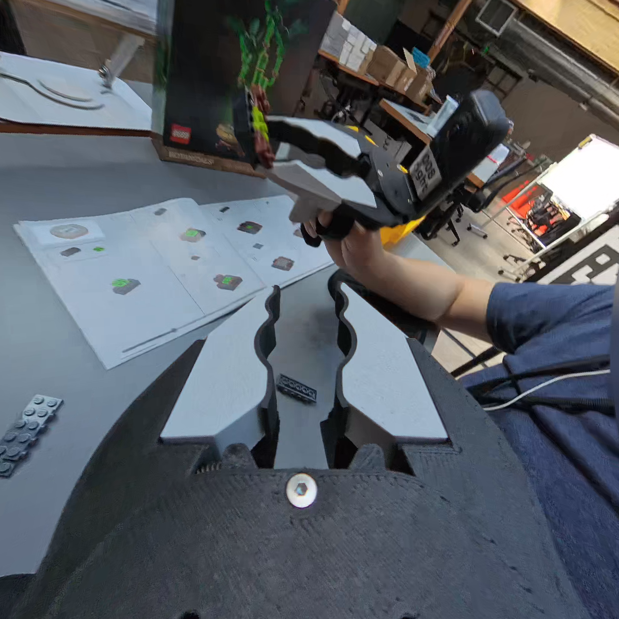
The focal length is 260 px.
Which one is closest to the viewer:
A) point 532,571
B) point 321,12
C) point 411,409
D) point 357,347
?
point 532,571

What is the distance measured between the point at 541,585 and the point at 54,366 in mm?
285

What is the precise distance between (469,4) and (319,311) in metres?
7.97

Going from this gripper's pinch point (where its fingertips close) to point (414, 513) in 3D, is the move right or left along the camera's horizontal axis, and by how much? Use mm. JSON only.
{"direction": "right", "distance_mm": 19}

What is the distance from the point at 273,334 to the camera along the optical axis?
0.11m

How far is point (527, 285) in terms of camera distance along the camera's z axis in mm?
388

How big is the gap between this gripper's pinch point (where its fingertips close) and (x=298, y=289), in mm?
225

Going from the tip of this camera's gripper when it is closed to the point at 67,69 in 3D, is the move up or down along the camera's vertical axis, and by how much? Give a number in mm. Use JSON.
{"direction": "up", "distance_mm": 368}

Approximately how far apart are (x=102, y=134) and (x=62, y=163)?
115mm

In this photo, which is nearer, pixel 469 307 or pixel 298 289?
pixel 298 289

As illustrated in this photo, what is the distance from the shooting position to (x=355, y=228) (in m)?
0.24

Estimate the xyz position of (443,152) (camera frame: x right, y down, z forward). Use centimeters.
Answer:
(11.3, -13.3, 21.9)

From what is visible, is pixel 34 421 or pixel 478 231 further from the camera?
pixel 478 231

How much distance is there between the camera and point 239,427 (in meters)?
0.07

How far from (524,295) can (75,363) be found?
0.53 m

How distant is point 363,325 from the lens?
0.329ft

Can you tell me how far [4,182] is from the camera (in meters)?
0.27

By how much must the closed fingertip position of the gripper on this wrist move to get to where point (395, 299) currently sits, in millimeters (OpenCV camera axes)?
(136, -1, 256)

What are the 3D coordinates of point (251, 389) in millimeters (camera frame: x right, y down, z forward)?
(-17, 23, 75)

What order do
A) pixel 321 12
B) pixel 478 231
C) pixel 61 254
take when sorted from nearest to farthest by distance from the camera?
pixel 61 254
pixel 321 12
pixel 478 231

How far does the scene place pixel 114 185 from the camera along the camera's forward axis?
332mm

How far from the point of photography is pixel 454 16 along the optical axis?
4926 millimetres

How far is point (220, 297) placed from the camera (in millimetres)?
301

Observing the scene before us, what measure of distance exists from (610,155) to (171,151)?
171.69 inches

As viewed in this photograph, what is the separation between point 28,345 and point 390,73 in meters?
4.57

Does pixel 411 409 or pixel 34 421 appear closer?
pixel 411 409

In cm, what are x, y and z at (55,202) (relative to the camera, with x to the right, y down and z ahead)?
(-27.5, -11.6, 28.1)
